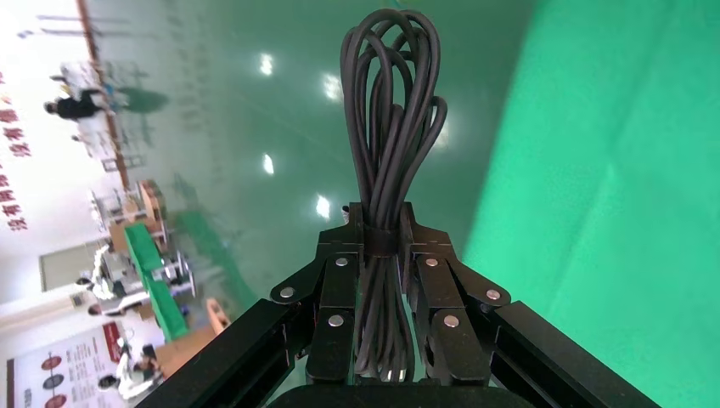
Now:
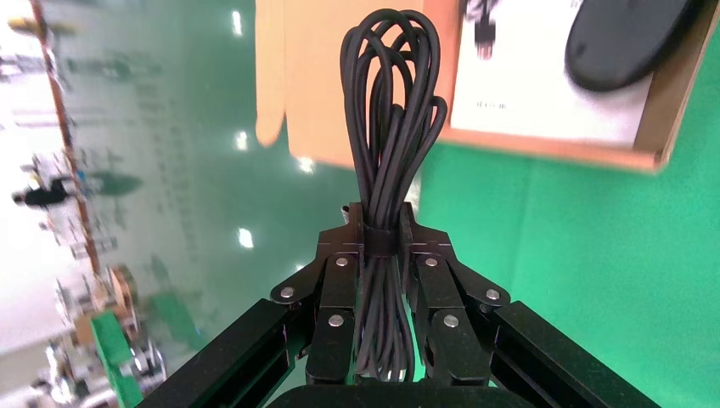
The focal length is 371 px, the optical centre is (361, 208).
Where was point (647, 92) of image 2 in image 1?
out of view
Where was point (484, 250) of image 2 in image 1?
[594, 87]
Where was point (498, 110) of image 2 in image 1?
out of view
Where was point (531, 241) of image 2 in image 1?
[660, 67]
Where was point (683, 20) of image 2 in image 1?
out of view
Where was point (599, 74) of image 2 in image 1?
out of view
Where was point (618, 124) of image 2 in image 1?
out of view
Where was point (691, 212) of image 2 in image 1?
out of view
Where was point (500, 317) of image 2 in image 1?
on the gripper
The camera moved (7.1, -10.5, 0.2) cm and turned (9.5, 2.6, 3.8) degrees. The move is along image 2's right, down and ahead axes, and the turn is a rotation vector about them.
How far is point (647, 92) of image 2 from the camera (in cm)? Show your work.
In image 1: out of view, so can't triangulate
Depth by eye ≈ 23.8 cm
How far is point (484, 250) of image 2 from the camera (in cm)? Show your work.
In image 1: (594, 87)
Lens distortion: small
Corrected for the turn = (594, 87) rotated by (-9.5, -2.6, -3.8) degrees = (556, 141)
Parallax in y = 141 - 250 = -109 px
Pixels from centre = 141 - 208 = -67 px
Depth = (focal length * move down - pixels from centre * move ahead) / parallax = (371 * (-10.5) - (-67) * 0.2) / (-109) = (-3895.5 - (-13.4)) / (-109) = -3882.1 / (-109) = 35.6 cm
